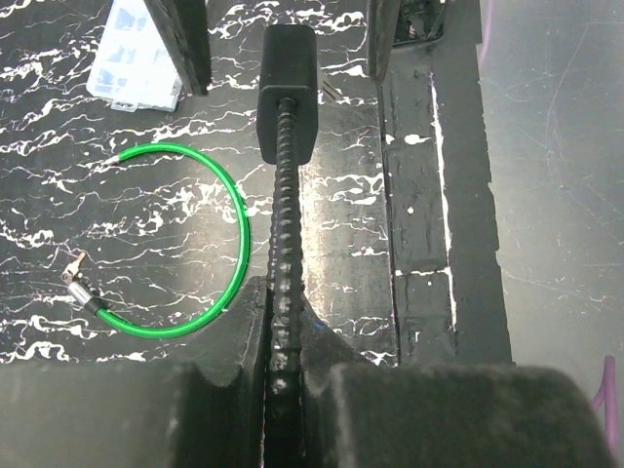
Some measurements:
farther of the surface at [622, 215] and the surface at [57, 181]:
The surface at [57, 181].
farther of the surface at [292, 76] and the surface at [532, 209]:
The surface at [532, 209].
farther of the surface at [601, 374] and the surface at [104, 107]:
The surface at [104, 107].
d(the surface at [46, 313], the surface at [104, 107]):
327 millimeters.
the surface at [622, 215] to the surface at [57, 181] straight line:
756 millimeters.
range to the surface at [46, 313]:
598 millimeters.
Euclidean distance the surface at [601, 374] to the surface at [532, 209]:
188 millimeters.
